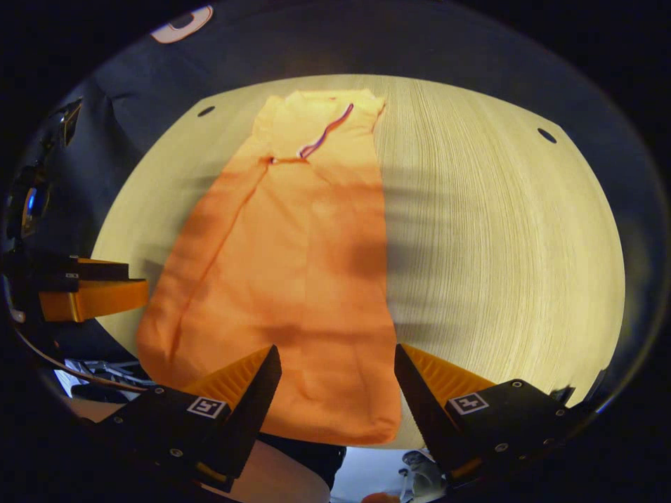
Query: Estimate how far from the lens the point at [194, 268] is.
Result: The depth of the point at [194, 268] is 23.1 centimetres.
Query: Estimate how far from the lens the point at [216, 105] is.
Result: The depth of the point at [216, 105] is 44.8 centimetres.
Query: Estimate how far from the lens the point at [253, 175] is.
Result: The depth of the point at [253, 175] is 27.1 centimetres.
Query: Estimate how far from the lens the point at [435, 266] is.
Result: The depth of the point at [435, 266] is 20.5 centimetres.
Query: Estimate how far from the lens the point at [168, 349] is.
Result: The depth of the point at [168, 349] is 19.1 centimetres.
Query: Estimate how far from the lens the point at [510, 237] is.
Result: The depth of the point at [510, 237] is 20.3 centimetres.
